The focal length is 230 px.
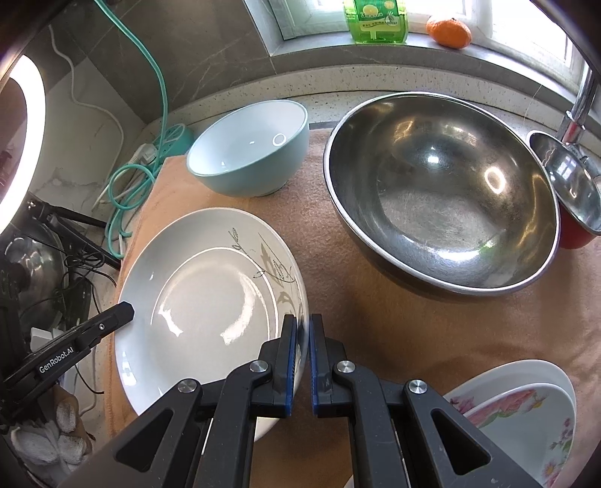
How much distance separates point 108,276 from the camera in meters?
0.29

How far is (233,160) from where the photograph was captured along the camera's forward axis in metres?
0.20

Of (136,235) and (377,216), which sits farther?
(136,235)

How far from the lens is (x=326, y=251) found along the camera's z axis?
0.559 feet

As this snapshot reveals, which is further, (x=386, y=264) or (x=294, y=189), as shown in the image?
(x=294, y=189)

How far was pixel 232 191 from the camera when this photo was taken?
0.17 meters

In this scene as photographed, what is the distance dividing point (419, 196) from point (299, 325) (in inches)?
4.43

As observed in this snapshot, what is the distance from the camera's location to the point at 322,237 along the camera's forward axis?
175mm

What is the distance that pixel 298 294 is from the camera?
0.411ft

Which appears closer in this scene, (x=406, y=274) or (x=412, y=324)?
(x=406, y=274)

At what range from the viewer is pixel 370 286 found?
15.3 cm

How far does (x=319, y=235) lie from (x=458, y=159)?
0.12m

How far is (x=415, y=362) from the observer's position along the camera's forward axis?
127 millimetres

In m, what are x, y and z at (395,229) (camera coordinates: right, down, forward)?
(0.055, -0.018, 0.128)

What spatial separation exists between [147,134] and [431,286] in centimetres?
62.4

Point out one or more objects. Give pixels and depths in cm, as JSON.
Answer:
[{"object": "large steel bowl", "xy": [440, 192], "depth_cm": 13.6}, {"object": "pale blue bowl", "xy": [249, 150], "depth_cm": 20.0}]

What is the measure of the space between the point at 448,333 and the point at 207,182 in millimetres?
204

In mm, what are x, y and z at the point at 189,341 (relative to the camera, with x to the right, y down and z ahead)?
(-90, 64, 162)
